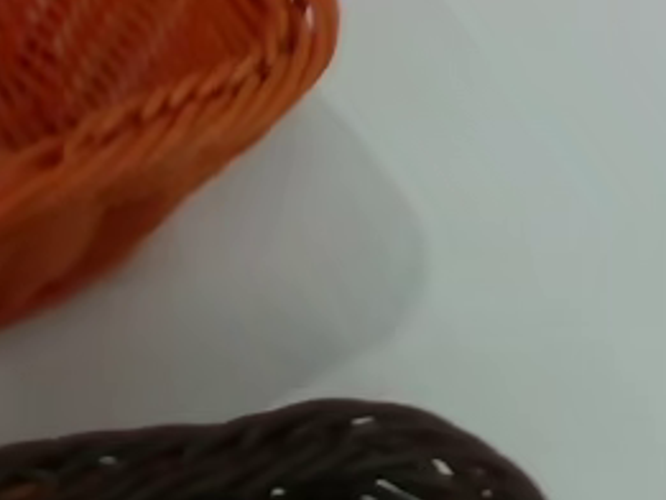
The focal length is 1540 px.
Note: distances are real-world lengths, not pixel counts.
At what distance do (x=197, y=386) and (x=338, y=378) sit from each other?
3.4 centimetres

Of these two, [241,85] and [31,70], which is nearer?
[241,85]

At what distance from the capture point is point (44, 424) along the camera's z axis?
1.145 feet

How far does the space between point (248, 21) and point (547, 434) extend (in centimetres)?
12.4

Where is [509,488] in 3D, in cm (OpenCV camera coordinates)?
(3.0, 4.1, 26.3)

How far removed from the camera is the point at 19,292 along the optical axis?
33.5 centimetres

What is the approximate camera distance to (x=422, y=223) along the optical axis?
0.401 metres

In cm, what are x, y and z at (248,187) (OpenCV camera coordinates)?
(-2.2, -1.6, 40.0)

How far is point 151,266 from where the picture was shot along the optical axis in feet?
1.245

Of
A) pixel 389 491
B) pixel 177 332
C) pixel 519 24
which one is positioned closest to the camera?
pixel 389 491

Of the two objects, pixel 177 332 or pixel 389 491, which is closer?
pixel 389 491

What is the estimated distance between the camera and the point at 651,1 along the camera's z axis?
1.519 feet

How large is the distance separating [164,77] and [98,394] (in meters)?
0.073

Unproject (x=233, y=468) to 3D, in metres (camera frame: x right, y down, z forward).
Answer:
(-0.017, 0.037, 0.259)

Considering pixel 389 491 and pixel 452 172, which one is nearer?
pixel 389 491

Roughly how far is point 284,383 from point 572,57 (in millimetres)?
143

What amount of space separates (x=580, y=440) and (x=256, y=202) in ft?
0.334

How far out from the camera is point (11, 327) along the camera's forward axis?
0.362 meters

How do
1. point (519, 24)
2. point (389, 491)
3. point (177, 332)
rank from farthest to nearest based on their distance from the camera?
point (519, 24)
point (177, 332)
point (389, 491)

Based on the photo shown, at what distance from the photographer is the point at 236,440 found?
261mm

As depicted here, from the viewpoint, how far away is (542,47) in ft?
1.461

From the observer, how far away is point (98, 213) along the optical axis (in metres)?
0.302

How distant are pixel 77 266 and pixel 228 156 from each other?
50 mm
